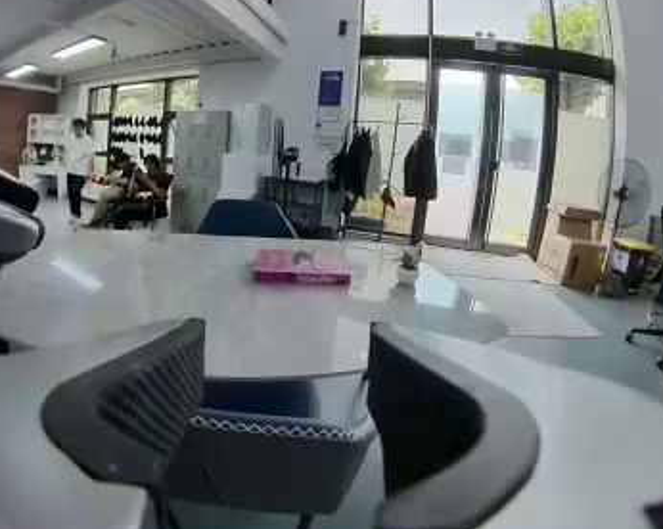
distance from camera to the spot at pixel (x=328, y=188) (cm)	358
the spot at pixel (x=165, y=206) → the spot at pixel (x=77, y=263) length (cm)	353
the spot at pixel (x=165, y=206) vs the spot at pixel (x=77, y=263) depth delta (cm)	301
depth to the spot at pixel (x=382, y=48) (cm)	311
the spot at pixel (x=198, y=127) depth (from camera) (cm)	342
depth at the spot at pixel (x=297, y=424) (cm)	26
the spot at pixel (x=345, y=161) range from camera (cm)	331
